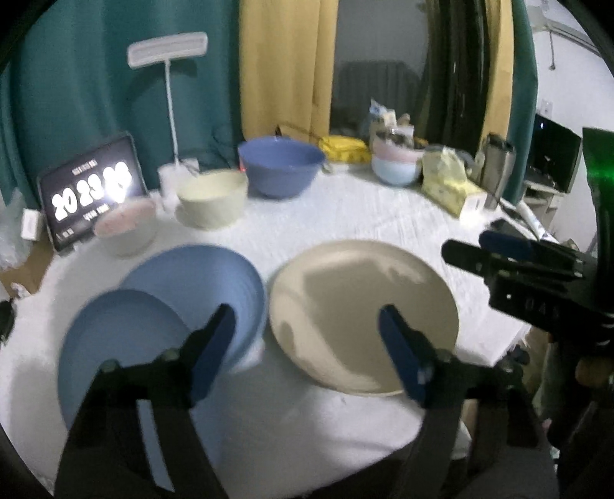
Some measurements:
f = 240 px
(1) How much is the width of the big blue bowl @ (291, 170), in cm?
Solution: 12.9cm
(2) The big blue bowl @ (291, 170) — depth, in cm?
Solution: 36.0cm
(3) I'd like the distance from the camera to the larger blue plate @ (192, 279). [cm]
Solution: 26.5cm
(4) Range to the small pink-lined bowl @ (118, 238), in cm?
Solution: 25.4cm
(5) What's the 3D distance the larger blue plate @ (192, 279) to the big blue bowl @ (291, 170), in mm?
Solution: 220mm
